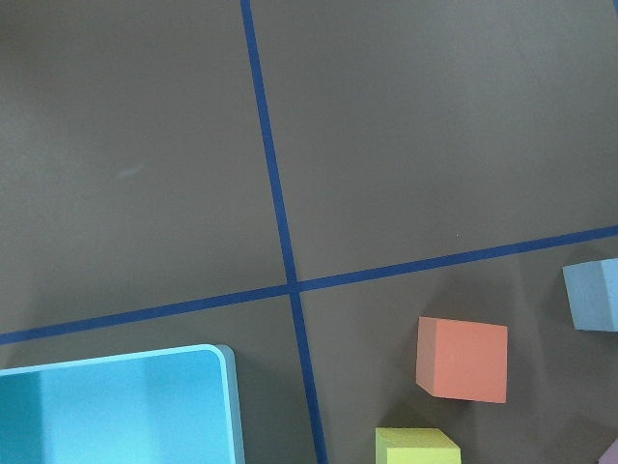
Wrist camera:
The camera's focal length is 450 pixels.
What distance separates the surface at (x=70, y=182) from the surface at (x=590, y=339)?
0.533 m
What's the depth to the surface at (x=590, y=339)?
0.434 m
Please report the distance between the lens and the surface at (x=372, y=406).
0.421 m
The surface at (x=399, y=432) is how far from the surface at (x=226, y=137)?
0.326 m
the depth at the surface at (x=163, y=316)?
0.430 m
